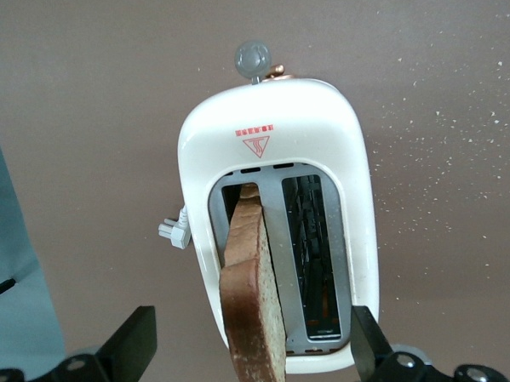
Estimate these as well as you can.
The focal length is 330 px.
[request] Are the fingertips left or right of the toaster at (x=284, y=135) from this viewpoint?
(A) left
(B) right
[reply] A
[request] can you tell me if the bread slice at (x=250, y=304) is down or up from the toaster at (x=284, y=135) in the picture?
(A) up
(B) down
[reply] B
